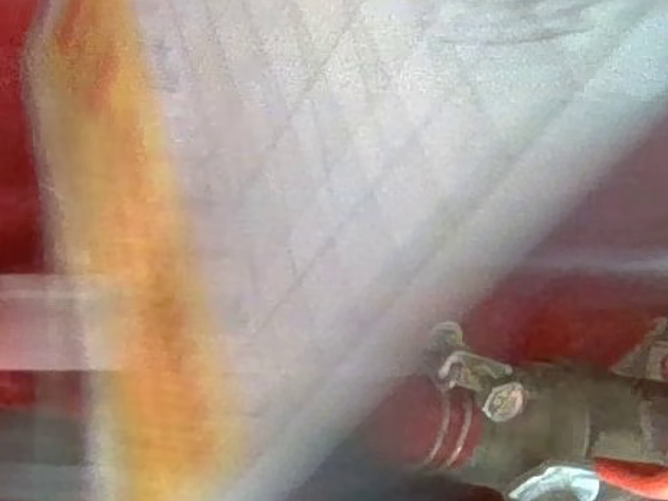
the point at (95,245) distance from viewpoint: 142 millimetres
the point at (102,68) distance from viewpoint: 169 millimetres
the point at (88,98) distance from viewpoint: 173 millimetres
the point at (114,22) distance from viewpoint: 166 millimetres
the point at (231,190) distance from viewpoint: 112 millimetres
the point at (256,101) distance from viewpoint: 110 millimetres
